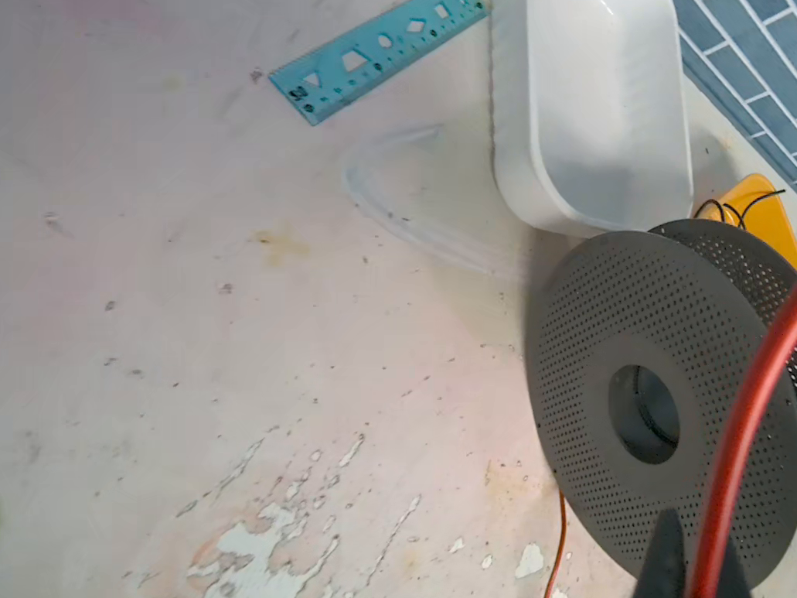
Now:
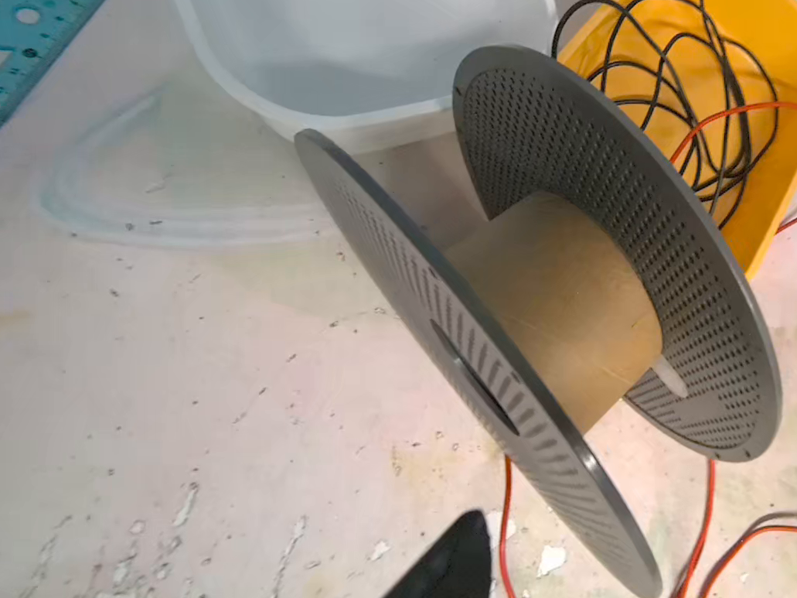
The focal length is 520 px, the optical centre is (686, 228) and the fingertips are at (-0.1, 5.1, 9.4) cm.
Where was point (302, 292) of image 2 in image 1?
[472, 311]
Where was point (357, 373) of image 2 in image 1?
[485, 390]
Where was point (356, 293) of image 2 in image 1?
[502, 328]
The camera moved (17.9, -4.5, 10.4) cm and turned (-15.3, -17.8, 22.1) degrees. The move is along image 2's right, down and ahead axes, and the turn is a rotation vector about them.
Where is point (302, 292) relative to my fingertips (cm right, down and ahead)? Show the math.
In image 1: (472, 311)
Lens distortion: small
With the camera's turn undone = (472, 311) rotated by (15.3, 17.8, -22.1) degrees = (661, 211)
Disparity in x = 661 - 302 = 359 px
Pixels from centre = 661 - 686 = -25 px
Depth = (focal length * move right - pixels from centre * move ahead) / disparity = (520 * 17.9 - (-25) * 10.4) / 359 = (9308 - (-260)) / 359 = 9568 / 359 = 26.7 cm
Right of the camera: about -19.6 cm
Down from the camera: about 2.9 cm
Offset = (right, down, depth) - fingertips = (-19.6, 2.9, 26.7) - (-0.1, 5.1, 9.4) = (-19.5, -2.2, 17.3) cm
Between the fingers? no
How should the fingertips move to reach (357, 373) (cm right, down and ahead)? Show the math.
In image 1: (485, 390)
Lens distortion: small
With the camera's turn undone = (485, 390) rotated by (15.3, 17.8, -22.1) degrees = (700, 271)
Disparity in x = 700 - 357 = 343 px
Pixels from centre = 700 - 686 = 14 px
Depth = (focal length * move right - pixels from centre * move ahead) / disparity = (520 * 17.9 - 14 * 10.4) / 343 = (9308 - 145.6) / 343 = 9162.4 / 343 = 26.7 cm
Right of the camera: about -16.8 cm
Down from the camera: about 6.8 cm
Offset = (right, down, depth) - fingertips = (-16.8, 6.8, 26.7) - (-0.1, 5.1, 9.4) = (-16.7, 1.7, 17.3) cm
Between the fingers? no
